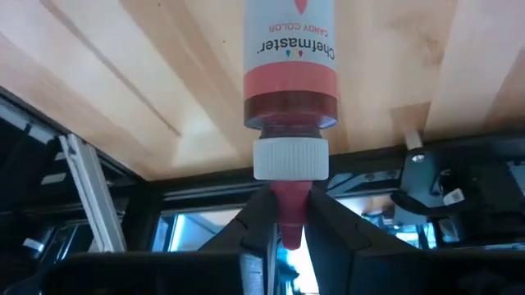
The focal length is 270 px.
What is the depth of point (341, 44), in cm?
16.6
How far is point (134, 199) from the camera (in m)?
0.332
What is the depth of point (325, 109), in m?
0.089
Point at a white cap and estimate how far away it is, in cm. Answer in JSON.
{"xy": [290, 160], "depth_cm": 8.9}
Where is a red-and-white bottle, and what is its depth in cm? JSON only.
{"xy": [292, 49], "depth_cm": 8.8}
